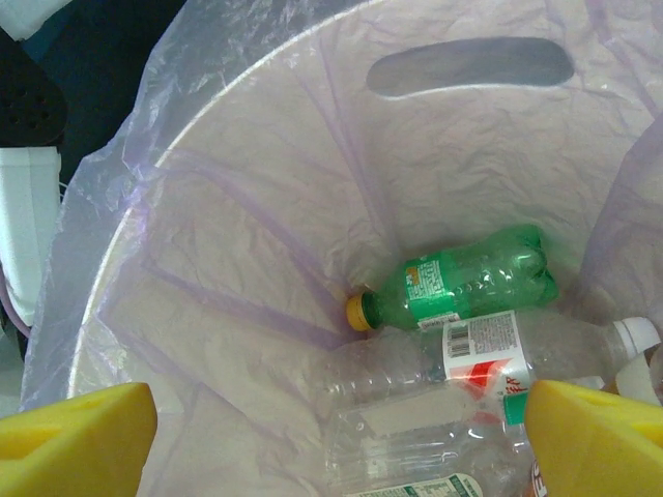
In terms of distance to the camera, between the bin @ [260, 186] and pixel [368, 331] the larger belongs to pixel [368, 331].
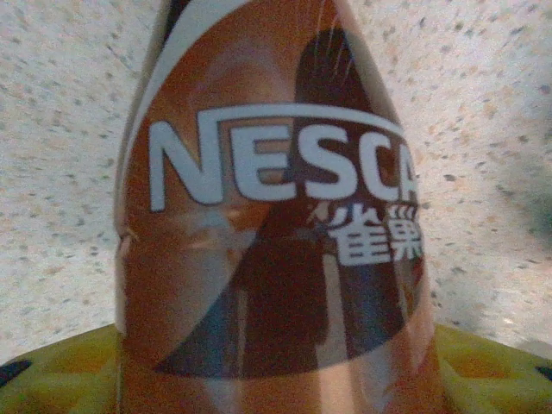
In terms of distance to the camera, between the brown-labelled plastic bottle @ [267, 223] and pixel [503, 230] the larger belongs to pixel [503, 230].
